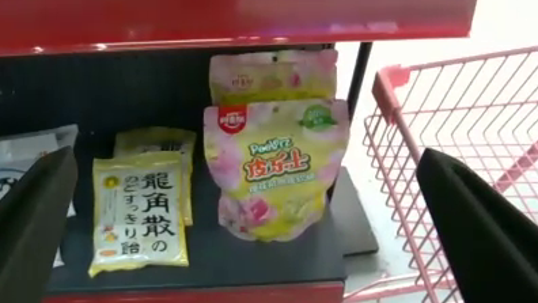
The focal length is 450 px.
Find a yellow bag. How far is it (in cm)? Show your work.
Location: (140, 211)
Opposite edges: (96, 216), (180, 211)
Span in the image = sqrt((180 - 96)^2 + (216 - 211)^2) = 84 px
True span: about 11.7 cm
Distance = focal length * true span / span in the image = 450 * 11.7 / 84 = 62.7 cm
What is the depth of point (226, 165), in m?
0.537
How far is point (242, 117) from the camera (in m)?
0.522
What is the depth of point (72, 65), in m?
0.652
